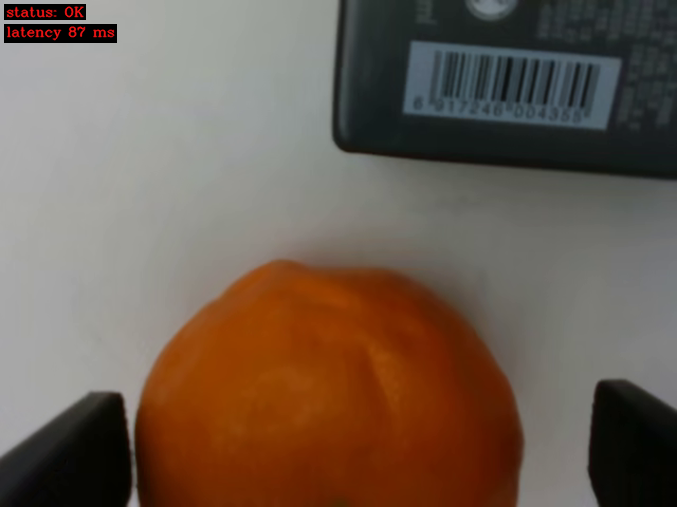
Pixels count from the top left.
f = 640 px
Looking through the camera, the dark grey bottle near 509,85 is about 119 mm away.
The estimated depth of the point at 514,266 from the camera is 163 mm.
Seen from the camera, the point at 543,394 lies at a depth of 175 mm.
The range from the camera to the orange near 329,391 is 107 mm.
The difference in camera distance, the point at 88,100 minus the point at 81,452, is 52 mm.
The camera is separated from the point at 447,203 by 157 mm.
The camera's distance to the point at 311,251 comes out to 159 mm.
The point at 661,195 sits 160 mm from the camera.
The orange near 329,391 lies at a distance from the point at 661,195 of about 104 mm.
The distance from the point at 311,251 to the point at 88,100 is 62 mm.
